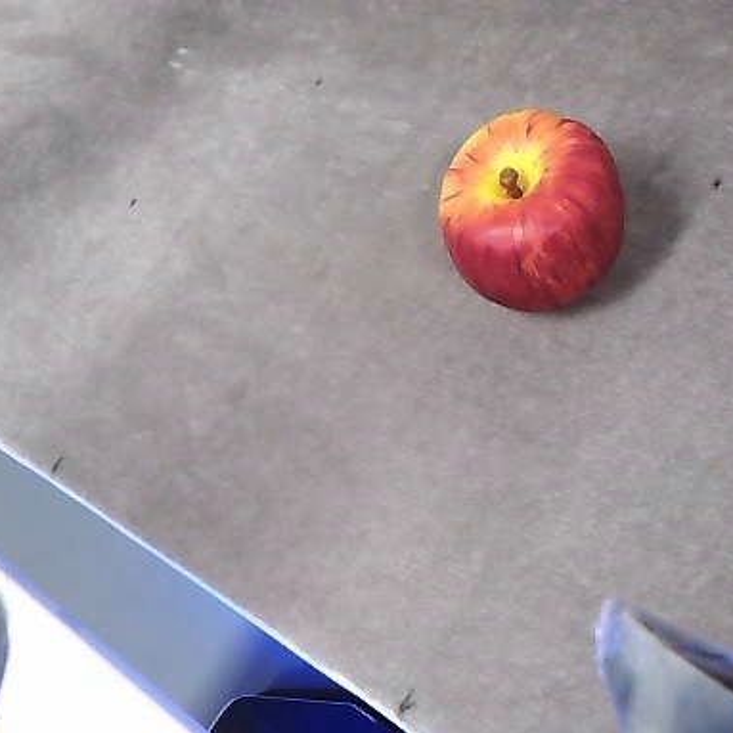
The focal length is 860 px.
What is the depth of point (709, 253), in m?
0.352
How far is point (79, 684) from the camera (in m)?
0.388
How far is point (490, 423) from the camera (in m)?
0.362
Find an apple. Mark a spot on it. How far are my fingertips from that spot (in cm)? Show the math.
Where the fingertips would meet: pixel (309, 623), depth ≈ 13.4 cm
Apple: pixel (531, 196), depth ≈ 32.1 cm
Ahead = object depth - fingertip depth = 32.1 - 13.4 = 18.7 cm
Right of the fingertips ≈ 8.2 cm
Down from the fingertips ≈ -12.3 cm
Total distance = √(ahead² + right² + down²) = √(18.7² + 8.2² + (-12.3)²) = 23.8 cm
